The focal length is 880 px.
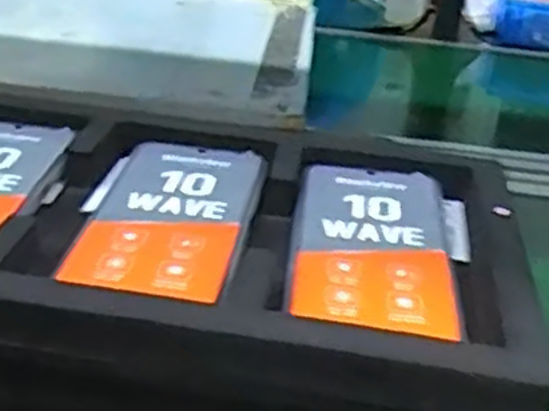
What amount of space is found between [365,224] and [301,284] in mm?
72

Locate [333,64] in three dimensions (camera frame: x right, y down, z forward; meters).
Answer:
(0.120, -0.288, 1.792)

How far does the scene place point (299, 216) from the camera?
0.47 m

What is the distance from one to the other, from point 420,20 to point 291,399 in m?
1.01

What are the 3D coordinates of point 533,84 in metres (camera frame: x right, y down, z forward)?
(0.392, -0.183, 1.325)

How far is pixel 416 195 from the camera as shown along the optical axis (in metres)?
0.50

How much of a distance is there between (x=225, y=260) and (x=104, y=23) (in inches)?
40.41

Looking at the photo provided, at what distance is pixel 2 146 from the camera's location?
0.52 m

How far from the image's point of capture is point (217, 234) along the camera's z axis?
44.6 cm

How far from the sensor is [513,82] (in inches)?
52.06

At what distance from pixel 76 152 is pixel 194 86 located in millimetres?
505

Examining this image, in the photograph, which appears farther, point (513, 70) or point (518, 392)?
point (513, 70)

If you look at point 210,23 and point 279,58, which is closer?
point 279,58

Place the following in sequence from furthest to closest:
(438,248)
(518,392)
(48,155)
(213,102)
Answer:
(213,102) → (48,155) → (438,248) → (518,392)

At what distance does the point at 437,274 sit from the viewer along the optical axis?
0.43 meters

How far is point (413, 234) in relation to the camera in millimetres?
458

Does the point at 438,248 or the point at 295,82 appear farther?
the point at 295,82

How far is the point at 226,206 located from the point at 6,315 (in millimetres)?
147

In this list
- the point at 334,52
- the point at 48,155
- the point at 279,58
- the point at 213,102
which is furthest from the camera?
the point at 334,52

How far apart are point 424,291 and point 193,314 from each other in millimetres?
114

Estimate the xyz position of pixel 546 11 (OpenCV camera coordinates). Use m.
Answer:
(0.396, -0.282, 1.270)

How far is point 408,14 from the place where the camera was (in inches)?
52.78

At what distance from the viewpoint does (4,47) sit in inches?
36.81
